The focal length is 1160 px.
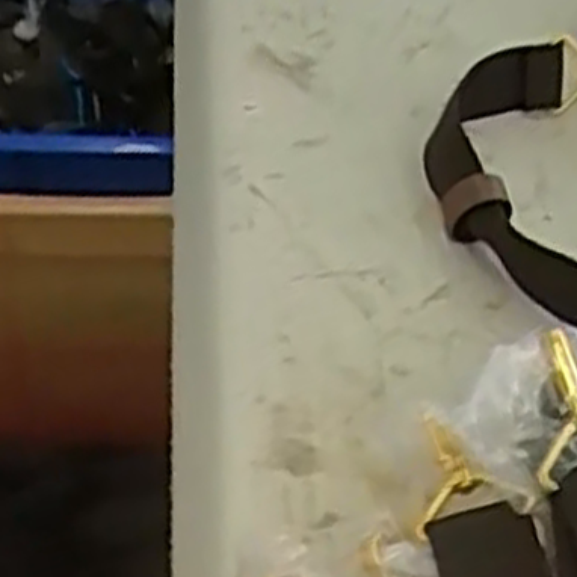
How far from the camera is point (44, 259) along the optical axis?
105.9cm

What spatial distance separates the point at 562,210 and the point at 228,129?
0.175 m

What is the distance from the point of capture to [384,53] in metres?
0.675

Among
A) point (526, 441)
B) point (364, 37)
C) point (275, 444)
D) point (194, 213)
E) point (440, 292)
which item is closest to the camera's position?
point (526, 441)

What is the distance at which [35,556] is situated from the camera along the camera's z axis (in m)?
1.139

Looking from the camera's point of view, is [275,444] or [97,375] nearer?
[275,444]

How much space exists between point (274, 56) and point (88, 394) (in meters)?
0.649

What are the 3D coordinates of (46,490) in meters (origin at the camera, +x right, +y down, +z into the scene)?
(-0.258, 0.214, 1.208)

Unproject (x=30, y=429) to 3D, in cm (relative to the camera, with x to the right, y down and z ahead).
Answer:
(-28.2, 15.4, 124.6)

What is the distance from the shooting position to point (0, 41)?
1.277m

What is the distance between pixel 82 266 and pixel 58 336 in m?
0.111

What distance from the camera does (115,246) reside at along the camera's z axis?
1.060 m

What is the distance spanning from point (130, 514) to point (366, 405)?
2.239 feet

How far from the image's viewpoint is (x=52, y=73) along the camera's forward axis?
1251 mm

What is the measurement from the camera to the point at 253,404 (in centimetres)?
47.1

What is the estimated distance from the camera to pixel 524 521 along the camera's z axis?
0.390 meters

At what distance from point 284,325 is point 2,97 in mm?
817

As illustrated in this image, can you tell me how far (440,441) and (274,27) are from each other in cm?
32.6

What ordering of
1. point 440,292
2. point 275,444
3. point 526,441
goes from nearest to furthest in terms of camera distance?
1. point 526,441
2. point 275,444
3. point 440,292

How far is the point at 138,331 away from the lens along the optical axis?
3.807ft

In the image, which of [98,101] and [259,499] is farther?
[98,101]

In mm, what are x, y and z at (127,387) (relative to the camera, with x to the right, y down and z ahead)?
(-172, 105, 1223)

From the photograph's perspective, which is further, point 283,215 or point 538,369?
point 283,215
